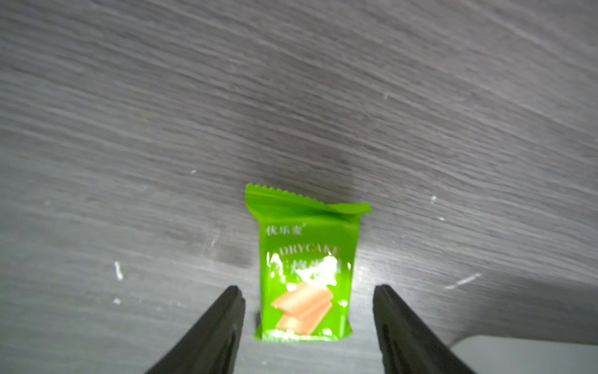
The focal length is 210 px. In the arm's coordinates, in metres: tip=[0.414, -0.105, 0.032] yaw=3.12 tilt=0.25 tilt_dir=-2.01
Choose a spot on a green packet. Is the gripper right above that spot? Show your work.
Green packet: at (308, 231)
Where the gripper would land: (301, 298)
Error right in the picture ~ 0.003 m
Error up in the picture ~ 0.031 m
Picture right, in the arm's axes = (cos(yaw), sin(yaw)) = (cos(3.12), sin(3.12)) = (-1.000, 0.022)
Picture up, in the arm's axes = (-sin(yaw), cos(yaw)) = (-0.022, -1.000)
Move = error right * picture right + error up * picture up = 0.003 * (-1.000, 0.022) + 0.031 * (-0.022, -1.000) = (-0.004, -0.031) m
New position = tip + move = (0.414, -0.105) + (-0.004, -0.031) = (0.410, -0.136) m
Distance to move = sqrt((-0.004)**2 + (-0.031)**2) = 0.031 m
Lined up (within 0.02 m)? 0.031 >= 0.02, so no
